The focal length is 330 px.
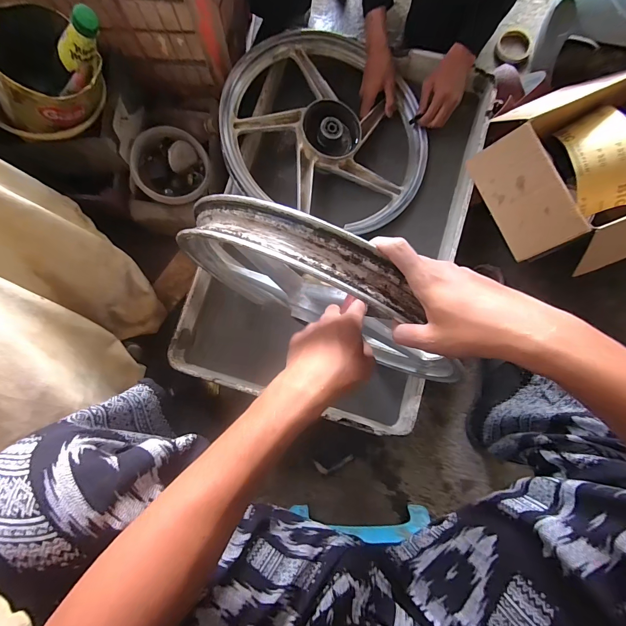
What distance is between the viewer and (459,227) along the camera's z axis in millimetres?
651

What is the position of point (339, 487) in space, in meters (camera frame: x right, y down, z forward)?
(0.055, 0.368, 0.695)

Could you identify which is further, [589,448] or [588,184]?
[588,184]

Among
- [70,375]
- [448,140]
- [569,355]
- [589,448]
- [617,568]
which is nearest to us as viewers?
[569,355]

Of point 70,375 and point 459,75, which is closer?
point 70,375

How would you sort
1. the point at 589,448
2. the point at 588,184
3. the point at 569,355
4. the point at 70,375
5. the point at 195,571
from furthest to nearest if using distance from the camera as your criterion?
the point at 588,184 > the point at 70,375 > the point at 589,448 > the point at 195,571 > the point at 569,355

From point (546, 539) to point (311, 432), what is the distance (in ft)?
1.48

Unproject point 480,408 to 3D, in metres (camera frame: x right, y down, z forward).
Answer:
(0.342, 0.196, 0.674)

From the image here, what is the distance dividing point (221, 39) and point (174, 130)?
8.15 inches

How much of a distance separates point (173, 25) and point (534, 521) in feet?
3.09

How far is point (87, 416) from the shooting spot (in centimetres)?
33.6

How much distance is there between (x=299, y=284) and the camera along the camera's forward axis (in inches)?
18.65

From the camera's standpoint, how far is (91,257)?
57.6 centimetres

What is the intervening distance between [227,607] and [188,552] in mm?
162

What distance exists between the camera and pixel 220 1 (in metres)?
0.61

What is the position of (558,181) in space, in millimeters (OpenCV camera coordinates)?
(430, -230, 576)

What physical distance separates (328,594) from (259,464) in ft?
0.97

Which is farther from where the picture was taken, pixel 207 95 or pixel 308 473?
pixel 207 95

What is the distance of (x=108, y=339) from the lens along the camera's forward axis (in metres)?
0.57

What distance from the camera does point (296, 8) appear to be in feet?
2.64

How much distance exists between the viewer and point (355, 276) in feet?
1.03

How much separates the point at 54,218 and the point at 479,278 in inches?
23.34

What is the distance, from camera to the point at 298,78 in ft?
2.59
